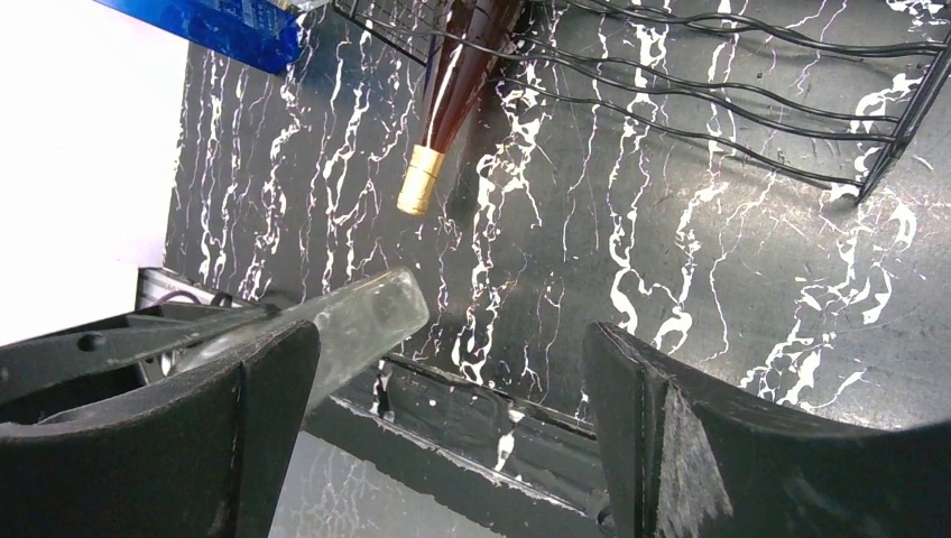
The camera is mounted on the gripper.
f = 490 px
Give the horizontal offset in the image from the fingertips to the wine rack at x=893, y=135. (in meters) Digits only. Count right as positive.
Answer:
0.275
How far is the wine rack in front of your fingers, counting only the direction they point in meters? Digits only.
Answer:
0.178
How far forward until the jaws are level with the wine bottle at x=453, y=92 in meters? Digits only.
Answer:
0.311
